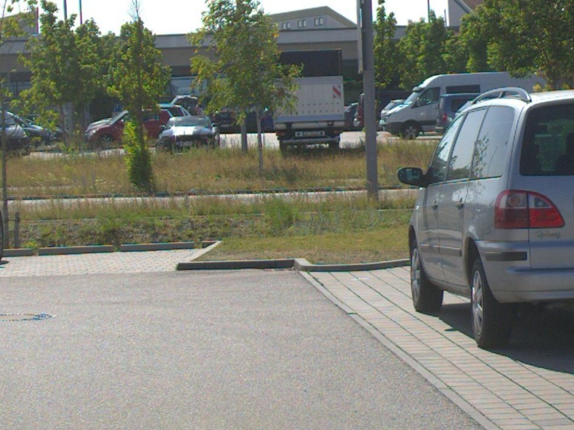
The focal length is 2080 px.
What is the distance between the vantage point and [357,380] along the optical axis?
1257 centimetres

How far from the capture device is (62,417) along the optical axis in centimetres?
1098

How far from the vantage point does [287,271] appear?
858 inches

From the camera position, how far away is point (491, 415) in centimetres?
1113

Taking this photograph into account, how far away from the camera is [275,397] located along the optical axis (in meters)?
11.8

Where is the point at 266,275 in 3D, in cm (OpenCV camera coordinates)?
(-21, 63, 2144)

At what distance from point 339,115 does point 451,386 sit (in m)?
55.3

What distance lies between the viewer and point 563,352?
13888 millimetres

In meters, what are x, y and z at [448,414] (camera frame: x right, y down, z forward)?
(0.86, 1.06, 11.08)

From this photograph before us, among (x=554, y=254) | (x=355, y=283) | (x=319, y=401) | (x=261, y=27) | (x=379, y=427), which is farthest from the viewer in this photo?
(x=261, y=27)

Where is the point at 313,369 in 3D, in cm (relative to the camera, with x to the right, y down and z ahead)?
(17, 97, 1311)

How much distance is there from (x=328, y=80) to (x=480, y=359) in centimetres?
5406

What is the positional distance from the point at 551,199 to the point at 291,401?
264 centimetres

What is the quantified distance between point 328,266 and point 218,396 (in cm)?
1002

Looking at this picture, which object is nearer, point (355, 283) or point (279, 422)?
point (279, 422)

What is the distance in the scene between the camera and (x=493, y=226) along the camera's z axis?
1399cm

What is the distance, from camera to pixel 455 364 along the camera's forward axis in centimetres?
1358

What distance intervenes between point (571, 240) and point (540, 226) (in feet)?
0.71

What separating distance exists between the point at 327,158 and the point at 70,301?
46.2 meters

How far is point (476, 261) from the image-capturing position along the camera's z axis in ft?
48.0

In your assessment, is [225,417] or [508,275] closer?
[225,417]

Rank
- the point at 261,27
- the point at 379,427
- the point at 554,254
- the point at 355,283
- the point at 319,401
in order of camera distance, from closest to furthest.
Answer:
the point at 379,427 < the point at 319,401 < the point at 554,254 < the point at 355,283 < the point at 261,27

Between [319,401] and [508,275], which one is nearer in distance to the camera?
[319,401]
